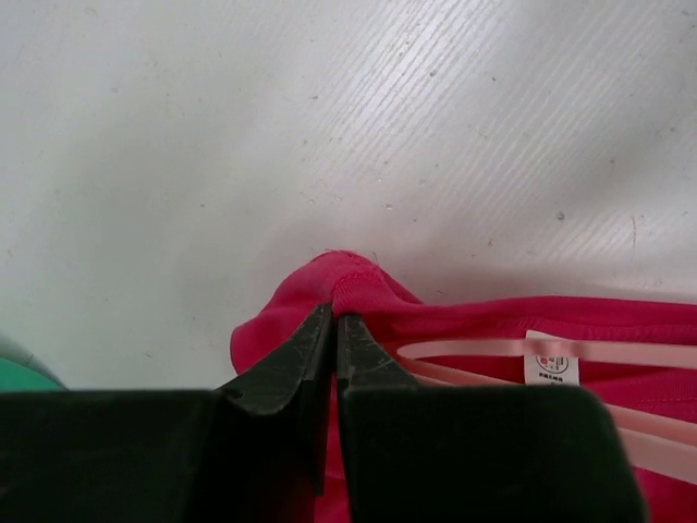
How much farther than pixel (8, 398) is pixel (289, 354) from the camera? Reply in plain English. Taking pixel (8, 398) as the reference, pixel (289, 354) is farther away by 0.063 metres.
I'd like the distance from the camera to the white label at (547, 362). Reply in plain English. The white label at (547, 362) lies at roughly 0.199 metres from the camera.
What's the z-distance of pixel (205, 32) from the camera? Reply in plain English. In camera coordinates, pixel (205, 32) has a depth of 0.208 metres.
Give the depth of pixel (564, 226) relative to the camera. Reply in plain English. The camera is separated from pixel (564, 226) by 0.203 metres.
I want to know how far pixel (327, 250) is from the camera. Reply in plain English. The camera is separated from pixel (327, 250) by 0.222 metres.
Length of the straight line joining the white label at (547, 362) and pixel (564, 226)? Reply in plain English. The estimated distance from pixel (564, 226) to the white label at (547, 362) is 0.065 metres.
